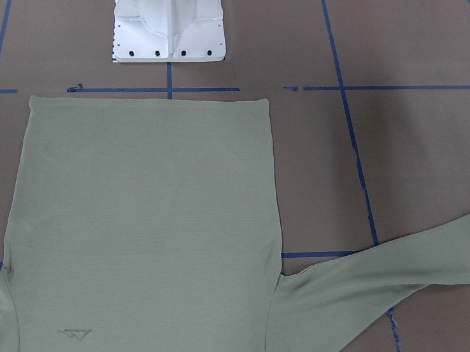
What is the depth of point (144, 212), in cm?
87.2
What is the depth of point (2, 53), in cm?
101.9
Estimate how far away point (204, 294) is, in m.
0.793
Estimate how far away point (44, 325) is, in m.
0.769
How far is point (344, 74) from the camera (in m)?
1.042
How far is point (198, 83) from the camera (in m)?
1.011
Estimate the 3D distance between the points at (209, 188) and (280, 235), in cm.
17.0
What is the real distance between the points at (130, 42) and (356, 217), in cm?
64.3
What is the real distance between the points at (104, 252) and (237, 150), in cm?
34.9
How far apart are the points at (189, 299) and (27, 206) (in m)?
0.365
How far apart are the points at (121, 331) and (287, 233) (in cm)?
36.2
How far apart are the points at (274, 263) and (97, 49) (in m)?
0.644
